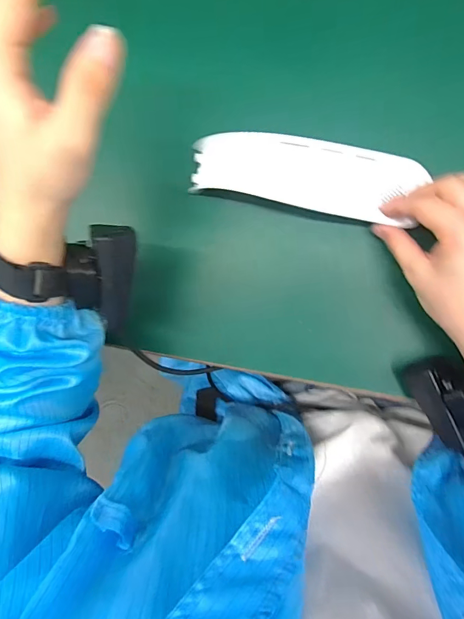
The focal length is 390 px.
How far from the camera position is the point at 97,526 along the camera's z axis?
20.9 centimetres

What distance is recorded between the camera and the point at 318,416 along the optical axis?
0.374 metres

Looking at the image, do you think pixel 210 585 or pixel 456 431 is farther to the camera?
pixel 456 431

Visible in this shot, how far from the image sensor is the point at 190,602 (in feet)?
0.550

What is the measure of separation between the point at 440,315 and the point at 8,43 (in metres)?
0.312

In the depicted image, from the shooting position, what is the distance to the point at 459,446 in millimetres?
303

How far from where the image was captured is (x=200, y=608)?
0.167m

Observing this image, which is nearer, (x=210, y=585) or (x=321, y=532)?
(x=210, y=585)

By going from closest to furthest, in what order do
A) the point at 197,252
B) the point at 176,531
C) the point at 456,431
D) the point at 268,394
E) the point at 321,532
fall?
the point at 176,531
the point at 321,532
the point at 456,431
the point at 197,252
the point at 268,394

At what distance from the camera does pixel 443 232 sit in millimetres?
266

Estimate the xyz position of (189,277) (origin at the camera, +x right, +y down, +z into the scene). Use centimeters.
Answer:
(-4.6, -3.4, 41.7)

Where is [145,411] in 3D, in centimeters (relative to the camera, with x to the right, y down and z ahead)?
(-27.2, 32.0, 122.0)

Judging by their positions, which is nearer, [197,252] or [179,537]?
[179,537]

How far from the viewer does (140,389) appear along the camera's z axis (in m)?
1.225

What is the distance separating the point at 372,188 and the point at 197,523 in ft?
0.899

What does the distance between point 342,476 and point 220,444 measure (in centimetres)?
10.2

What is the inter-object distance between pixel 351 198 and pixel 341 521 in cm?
24.4

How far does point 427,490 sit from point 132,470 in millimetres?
219

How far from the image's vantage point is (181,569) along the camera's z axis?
20.0cm

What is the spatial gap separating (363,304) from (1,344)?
0.297m

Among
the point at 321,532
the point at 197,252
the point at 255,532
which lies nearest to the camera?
the point at 255,532

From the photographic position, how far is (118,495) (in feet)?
0.764

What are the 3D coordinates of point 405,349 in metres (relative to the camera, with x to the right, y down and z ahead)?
(0.157, 0.036, 0.352)
